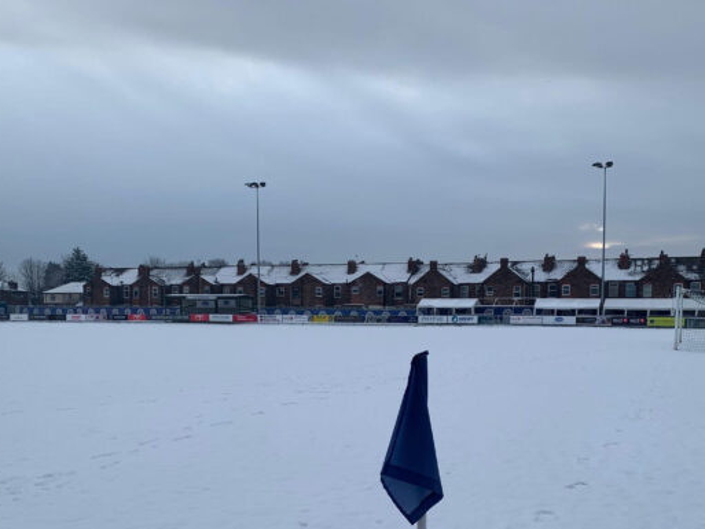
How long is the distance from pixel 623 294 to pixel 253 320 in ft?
132

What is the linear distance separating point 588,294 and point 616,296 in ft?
9.96

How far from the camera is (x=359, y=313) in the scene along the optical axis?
65.8 m

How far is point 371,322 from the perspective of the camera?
63.9 meters

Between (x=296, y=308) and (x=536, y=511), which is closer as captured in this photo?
(x=536, y=511)

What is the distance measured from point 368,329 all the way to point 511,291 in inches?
1075

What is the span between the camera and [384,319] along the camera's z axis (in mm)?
63926

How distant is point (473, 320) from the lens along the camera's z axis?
60.4 metres

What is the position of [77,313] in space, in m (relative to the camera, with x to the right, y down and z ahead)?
(-31.18, 5.63, 75.18)

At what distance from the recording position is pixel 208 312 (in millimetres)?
71537

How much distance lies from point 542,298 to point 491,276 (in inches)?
257

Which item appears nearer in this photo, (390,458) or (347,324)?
(390,458)

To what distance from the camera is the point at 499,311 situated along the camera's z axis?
69.1 meters

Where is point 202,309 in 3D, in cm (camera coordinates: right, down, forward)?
(-1635, 497, 7157)

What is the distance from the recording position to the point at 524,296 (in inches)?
2864

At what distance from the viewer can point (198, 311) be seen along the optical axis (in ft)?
234

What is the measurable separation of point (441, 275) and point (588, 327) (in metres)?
24.7

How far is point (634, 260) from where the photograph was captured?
232ft

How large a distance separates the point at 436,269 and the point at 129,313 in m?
35.6

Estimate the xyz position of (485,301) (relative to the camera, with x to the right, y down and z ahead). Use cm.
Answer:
(1558, 434, 7431)

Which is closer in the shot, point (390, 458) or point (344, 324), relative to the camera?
point (390, 458)

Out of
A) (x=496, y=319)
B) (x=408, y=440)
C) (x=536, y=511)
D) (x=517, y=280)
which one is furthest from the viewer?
(x=517, y=280)

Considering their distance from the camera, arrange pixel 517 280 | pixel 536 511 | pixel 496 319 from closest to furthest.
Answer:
pixel 536 511 → pixel 496 319 → pixel 517 280
